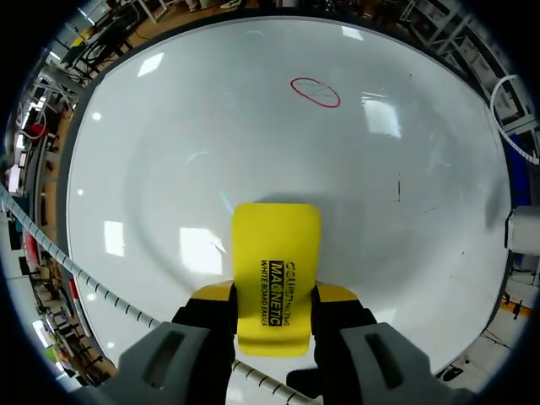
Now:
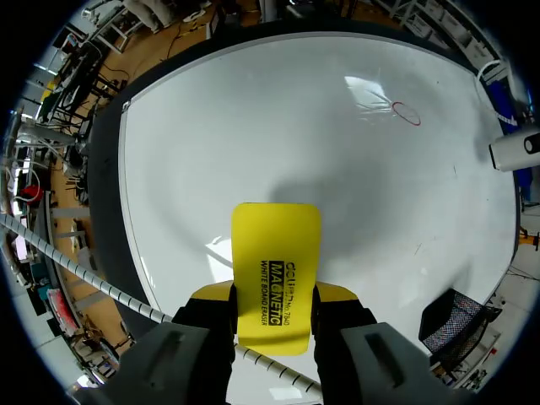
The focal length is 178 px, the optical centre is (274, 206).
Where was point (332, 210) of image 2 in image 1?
[157, 192]
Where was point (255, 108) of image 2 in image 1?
[149, 92]
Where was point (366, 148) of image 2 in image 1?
[217, 128]
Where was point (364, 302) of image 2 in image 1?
hidden
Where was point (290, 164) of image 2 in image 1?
[144, 142]
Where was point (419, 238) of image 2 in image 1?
hidden
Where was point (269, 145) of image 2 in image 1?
[140, 124]
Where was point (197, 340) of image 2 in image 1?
on the gripper
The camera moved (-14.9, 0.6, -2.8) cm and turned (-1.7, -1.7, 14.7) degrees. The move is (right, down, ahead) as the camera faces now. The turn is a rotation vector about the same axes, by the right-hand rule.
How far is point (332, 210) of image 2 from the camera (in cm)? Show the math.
Match in image 1: (157, 192)
Lens distortion: too large to triangulate
Estimated depth ≈ 15.8 cm
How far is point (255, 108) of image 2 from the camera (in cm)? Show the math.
Match in image 1: (149, 92)
Lens distortion: too large to triangulate
Estimated depth ≈ 16.3 cm
